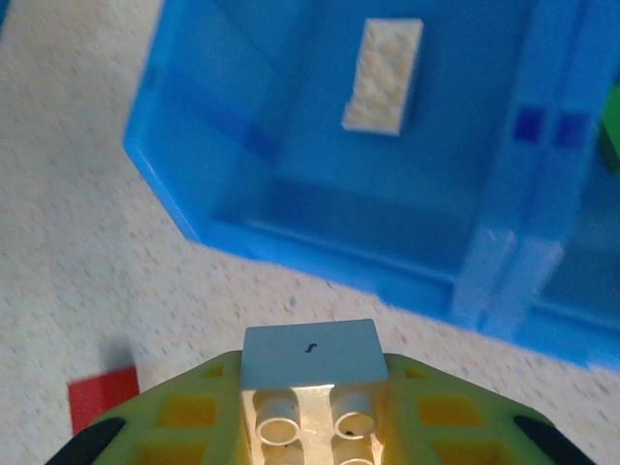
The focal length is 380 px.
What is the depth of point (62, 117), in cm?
34.0
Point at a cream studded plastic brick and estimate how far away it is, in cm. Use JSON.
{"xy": [390, 43], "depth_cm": 21.1}
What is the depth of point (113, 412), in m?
0.065
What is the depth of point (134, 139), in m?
0.155
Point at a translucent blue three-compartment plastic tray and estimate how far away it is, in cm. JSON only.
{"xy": [427, 218], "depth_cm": 21.6}
